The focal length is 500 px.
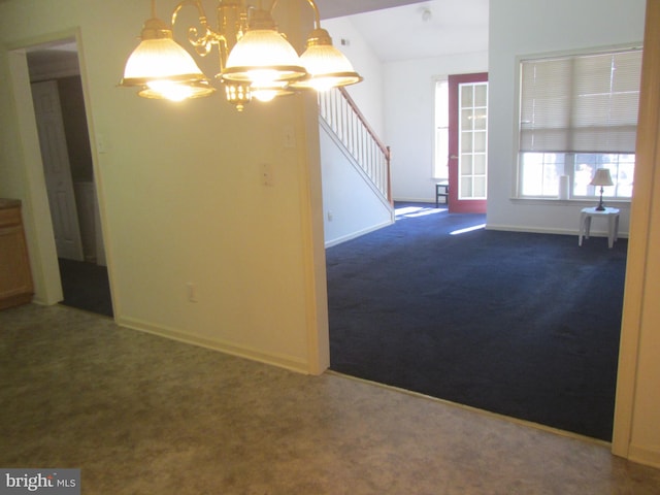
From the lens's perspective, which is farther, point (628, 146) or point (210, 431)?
point (628, 146)

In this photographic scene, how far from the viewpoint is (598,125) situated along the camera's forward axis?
607 cm

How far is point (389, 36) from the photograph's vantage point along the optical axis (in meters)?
8.60

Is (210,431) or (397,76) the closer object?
(210,431)

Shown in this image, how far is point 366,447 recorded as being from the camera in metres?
2.27

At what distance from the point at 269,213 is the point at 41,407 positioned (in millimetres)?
1623

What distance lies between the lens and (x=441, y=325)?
11.8 feet

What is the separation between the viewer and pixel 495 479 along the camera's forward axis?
6.63 feet

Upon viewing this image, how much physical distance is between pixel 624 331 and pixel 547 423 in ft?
2.06

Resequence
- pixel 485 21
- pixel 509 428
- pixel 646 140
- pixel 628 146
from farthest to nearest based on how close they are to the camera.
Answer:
pixel 485 21
pixel 628 146
pixel 509 428
pixel 646 140

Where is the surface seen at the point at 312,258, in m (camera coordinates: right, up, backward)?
(-0.09, -0.06, -2.80)

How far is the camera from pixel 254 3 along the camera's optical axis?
102 inches

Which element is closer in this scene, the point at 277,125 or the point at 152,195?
the point at 277,125

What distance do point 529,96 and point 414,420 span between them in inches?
207

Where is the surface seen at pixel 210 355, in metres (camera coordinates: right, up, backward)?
(-0.77, -0.70, -3.28)

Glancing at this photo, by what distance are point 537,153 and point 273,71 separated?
6.03m

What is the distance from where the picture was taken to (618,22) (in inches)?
223

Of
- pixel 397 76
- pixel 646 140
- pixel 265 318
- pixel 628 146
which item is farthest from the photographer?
pixel 397 76

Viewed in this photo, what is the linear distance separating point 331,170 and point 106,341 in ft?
11.6

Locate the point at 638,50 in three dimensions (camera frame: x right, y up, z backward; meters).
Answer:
(3.46, 2.21, -5.65)

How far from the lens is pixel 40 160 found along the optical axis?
4250mm

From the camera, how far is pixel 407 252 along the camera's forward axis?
19.3 feet

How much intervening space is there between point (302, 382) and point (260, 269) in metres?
0.70
